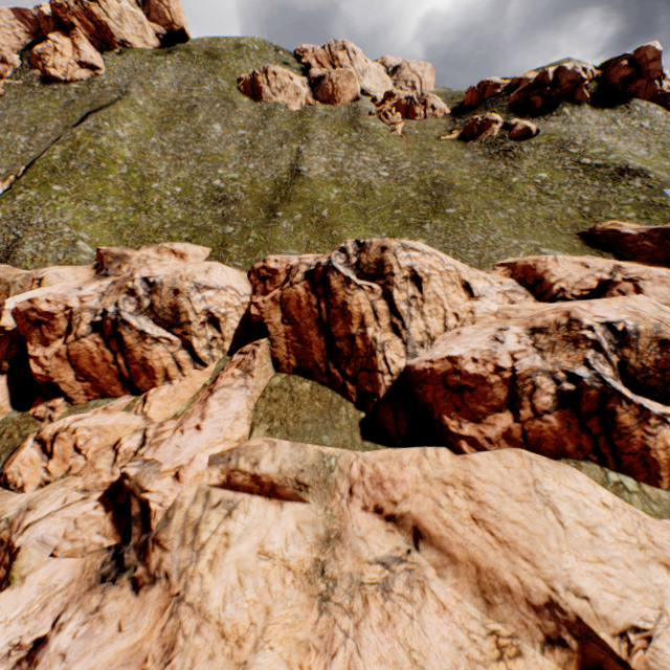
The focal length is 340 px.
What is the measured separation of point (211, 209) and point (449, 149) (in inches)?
1495

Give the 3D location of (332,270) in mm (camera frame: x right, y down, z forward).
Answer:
(-193, -4745, 24688)

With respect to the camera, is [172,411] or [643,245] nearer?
[172,411]

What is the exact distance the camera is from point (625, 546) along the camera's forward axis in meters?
13.4

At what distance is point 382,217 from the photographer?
41188 mm

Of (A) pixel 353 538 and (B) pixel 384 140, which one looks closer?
(A) pixel 353 538

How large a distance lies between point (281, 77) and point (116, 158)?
1493 inches

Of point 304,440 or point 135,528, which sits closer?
point 135,528

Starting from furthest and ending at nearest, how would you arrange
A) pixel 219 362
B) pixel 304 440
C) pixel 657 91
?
pixel 657 91
pixel 219 362
pixel 304 440

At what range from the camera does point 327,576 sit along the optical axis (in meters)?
13.8

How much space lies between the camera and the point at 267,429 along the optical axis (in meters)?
21.6

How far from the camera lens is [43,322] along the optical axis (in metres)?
25.3

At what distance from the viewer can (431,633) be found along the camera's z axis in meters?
12.0

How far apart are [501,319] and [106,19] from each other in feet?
329

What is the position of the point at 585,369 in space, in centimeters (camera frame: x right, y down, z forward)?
(1284, 174, 1716)

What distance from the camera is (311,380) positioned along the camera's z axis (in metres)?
24.1

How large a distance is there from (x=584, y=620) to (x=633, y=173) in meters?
47.3

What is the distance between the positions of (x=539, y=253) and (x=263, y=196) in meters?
34.8

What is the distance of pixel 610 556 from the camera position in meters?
13.1

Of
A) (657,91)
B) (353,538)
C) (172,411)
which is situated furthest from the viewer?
(657,91)

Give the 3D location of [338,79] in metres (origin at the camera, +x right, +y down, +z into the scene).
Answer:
(0.71, -49.86, 65.25)

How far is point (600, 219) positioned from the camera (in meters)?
35.4

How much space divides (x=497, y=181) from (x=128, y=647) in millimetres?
52984
